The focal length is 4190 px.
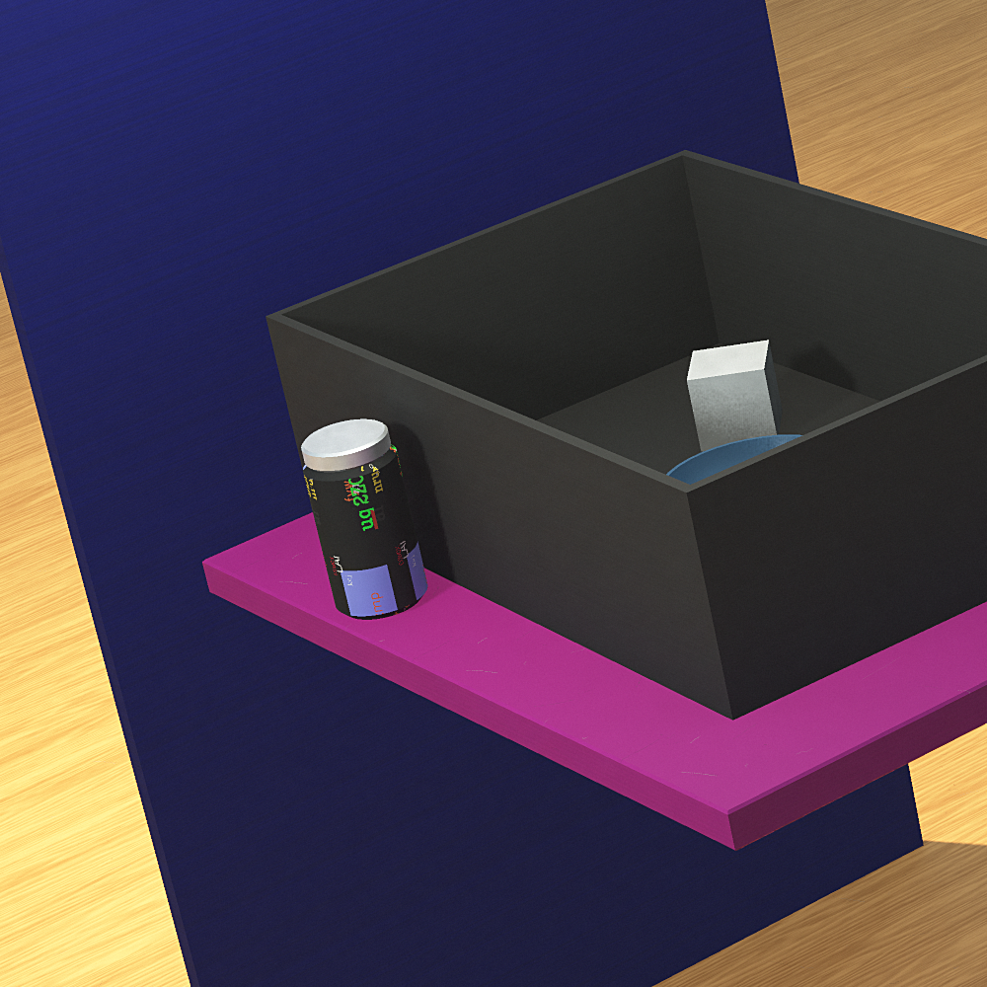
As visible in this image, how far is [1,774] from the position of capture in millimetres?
4625

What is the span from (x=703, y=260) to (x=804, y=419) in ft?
0.737

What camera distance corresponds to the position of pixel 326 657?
11.865 feet

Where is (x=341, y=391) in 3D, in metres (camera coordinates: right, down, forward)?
(-0.116, -0.078, 3.193)

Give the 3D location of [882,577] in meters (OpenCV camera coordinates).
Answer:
(0.267, 0.058, 2.868)

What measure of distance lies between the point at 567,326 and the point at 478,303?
88 millimetres

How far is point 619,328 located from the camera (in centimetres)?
342.7

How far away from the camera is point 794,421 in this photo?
328.9cm

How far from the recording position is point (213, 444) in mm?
3509

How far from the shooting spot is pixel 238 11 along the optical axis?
3.431 meters

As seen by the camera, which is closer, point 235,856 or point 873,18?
point 235,856

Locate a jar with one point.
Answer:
(363, 519)

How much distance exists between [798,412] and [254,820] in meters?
0.644

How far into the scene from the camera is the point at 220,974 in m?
3.629

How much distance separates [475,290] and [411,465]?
0.859 feet

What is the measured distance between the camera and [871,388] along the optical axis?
329.7 centimetres

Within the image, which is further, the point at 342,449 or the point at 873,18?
the point at 873,18

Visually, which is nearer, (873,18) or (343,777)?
(343,777)
